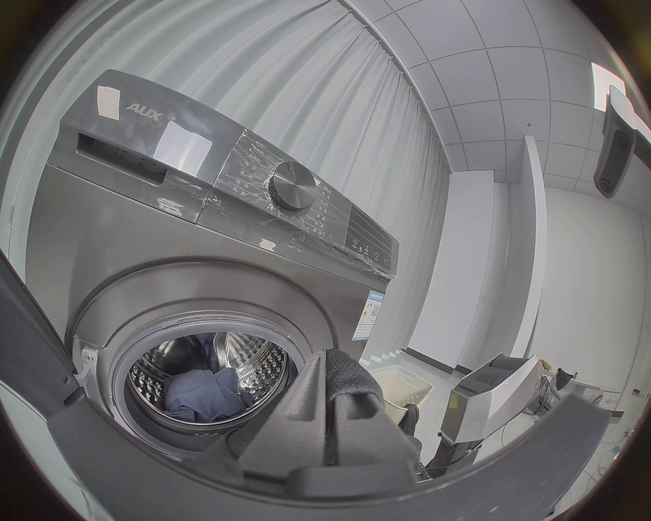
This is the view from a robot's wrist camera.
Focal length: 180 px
depth from camera for the spot at (x=473, y=267)
Measure in mm.
about 1868 mm
Could you check which is nearer to the camera, the spot at (x=462, y=153) or the spot at (x=214, y=298)?
the spot at (x=214, y=298)
How much distance separates the camera from the spot at (x=363, y=204) in mm?
about 1085 mm
How distant is the spot at (x=473, y=267) from the spot at (x=243, y=190) in mm?
about 2648 mm
From where the camera sits, does the spot at (x=243, y=190) lie nearer than the spot at (x=295, y=294)? True or false?
true
Estimate the camera's range to the spot at (x=400, y=344). Measure in mm.
about 1959 mm
